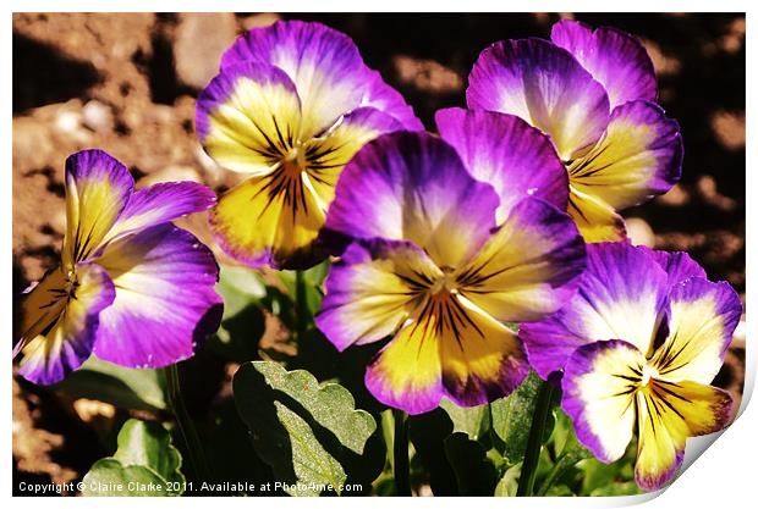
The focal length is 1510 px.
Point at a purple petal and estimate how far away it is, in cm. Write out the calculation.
Pixel: (413, 198)
Endpoints: (340, 177), (494, 221)
Span in the image = √((494 - 340)² + (221 - 177)²) = 160 px
True span ≈ 2.7 cm
Distance = focal length × true span / span in the image = 1510 × 2.7 / 160 = 25.5 cm
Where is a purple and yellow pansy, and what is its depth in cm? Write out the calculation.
Pixel: (450, 258)
Endpoints: (404, 409), (494, 114)
Span in the image = √((494 - 404)² + (409 - 114)²) = 308 px
True span ≈ 5.3 cm
Distance = focal length × true span / span in the image = 1510 × 5.3 / 308 = 26.0 cm
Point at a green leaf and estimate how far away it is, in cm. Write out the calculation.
Pixel: (303, 427)
Endpoints: (237, 370), (369, 481)
Span in the image = √((369 - 237)² + (481 - 370)²) = 172 px
True span ≈ 3.4 cm
Distance = focal length × true span / span in the image = 1510 × 3.4 / 172 = 29.8 cm
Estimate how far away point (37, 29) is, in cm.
31.5
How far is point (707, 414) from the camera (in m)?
0.284
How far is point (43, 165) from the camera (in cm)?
33.3
